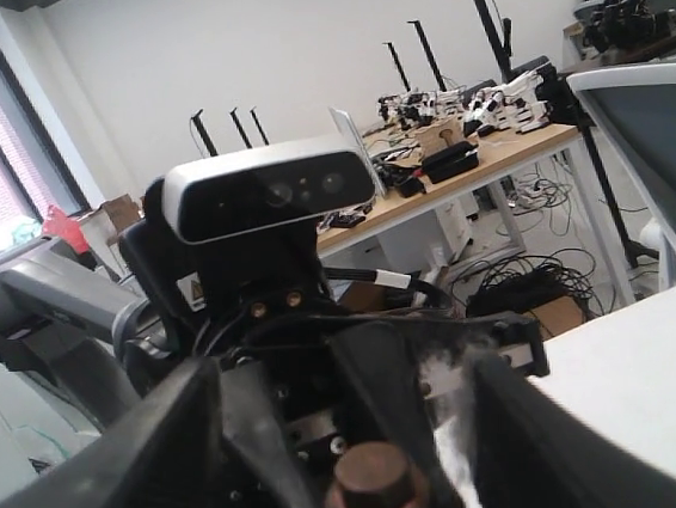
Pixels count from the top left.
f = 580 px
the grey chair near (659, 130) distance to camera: 105cm.
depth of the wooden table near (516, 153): 176cm.
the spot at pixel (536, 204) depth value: 345cm.
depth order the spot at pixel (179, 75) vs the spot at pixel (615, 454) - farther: The spot at pixel (179, 75).
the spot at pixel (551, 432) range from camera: 9cm.
